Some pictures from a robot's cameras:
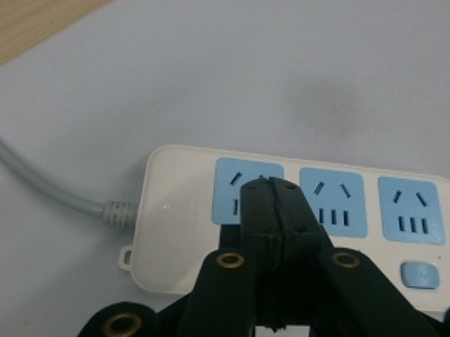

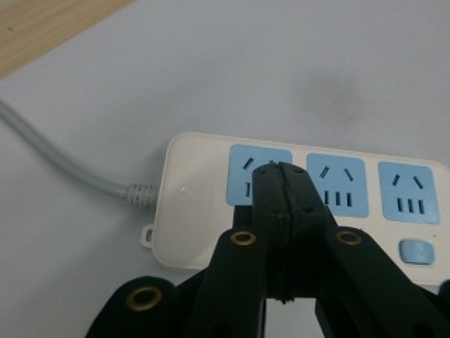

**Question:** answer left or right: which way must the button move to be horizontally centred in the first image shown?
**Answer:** left

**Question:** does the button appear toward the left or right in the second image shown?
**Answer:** right

